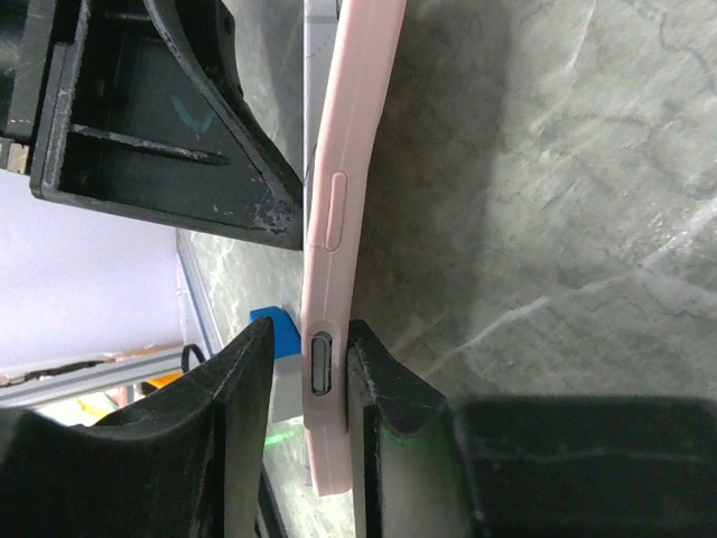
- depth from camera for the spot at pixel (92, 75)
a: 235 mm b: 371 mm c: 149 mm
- c: 149 mm
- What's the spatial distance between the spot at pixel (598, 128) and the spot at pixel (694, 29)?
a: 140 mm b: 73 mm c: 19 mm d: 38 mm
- c: 19 mm
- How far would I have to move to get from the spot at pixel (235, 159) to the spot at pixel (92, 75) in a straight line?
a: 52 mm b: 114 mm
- a: 52 mm
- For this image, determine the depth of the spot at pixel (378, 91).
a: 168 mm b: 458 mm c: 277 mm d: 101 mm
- d: 101 mm
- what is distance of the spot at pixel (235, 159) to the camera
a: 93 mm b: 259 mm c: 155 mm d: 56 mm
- c: 155 mm
